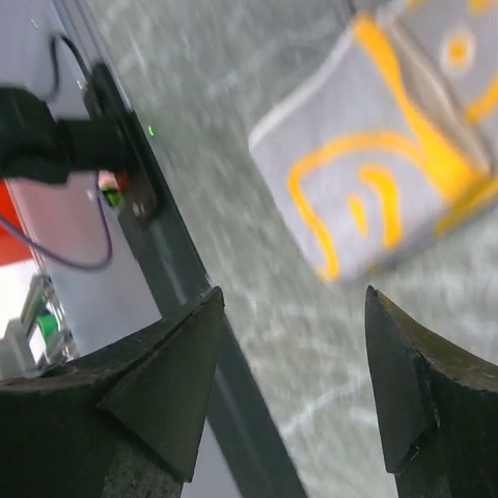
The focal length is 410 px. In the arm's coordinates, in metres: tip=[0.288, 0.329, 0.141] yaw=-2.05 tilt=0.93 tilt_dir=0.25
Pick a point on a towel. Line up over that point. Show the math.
Towel: pixel (440, 104)
Where the gripper would land: (443, 240)
Offset right in the image ≈ -0.003 m
Offset up in the image ≈ 0.076 m
Image right, in the arm's axes = (cos(yaw), sin(yaw)) = (cos(-2.05), sin(-2.05)) = (-0.461, -0.887)
Image up, in the arm's axes = (-sin(yaw), cos(yaw)) = (0.887, -0.461)
Move = offset right * image right + offset up * image up = -0.003 * (-0.461, -0.887) + 0.076 * (0.887, -0.461) = (0.069, -0.032) m
Target = tip + move = (0.288, 0.329) + (0.069, -0.032) = (0.357, 0.297) m
Length of the move = sqrt(0.069^2 + (-0.032)^2) = 0.076 m
Lined up already (within 0.02 m)? 0.076 >= 0.02, so no
